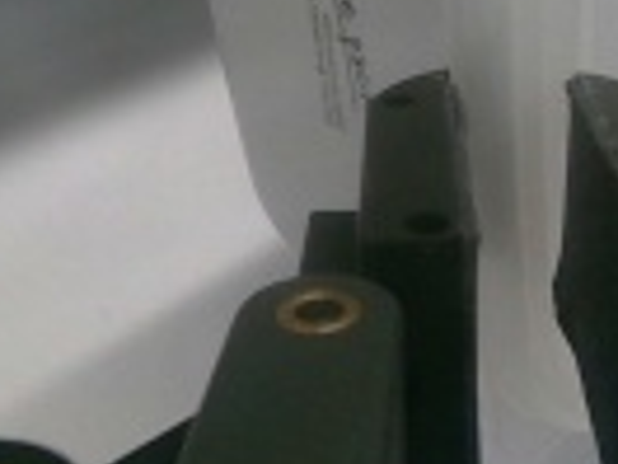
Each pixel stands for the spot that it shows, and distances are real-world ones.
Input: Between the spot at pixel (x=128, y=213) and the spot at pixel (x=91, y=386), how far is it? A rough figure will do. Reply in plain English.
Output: The distance from the spot at pixel (x=91, y=386) to the spot at pixel (x=128, y=213) is 40 mm.
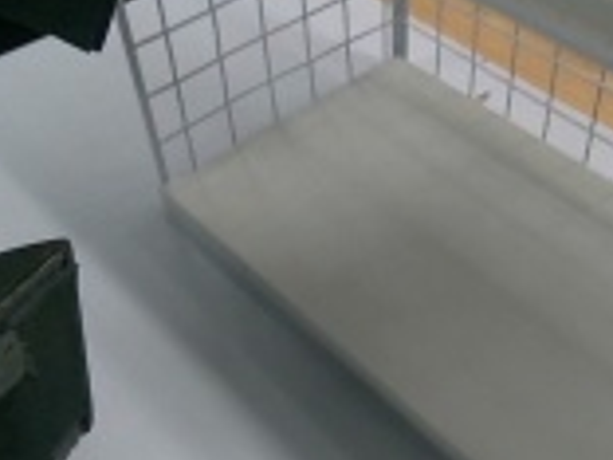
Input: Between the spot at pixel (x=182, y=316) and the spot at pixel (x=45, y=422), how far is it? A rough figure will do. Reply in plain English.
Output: The distance from the spot at pixel (x=45, y=422) to the spot at pixel (x=182, y=316) is 289 mm.
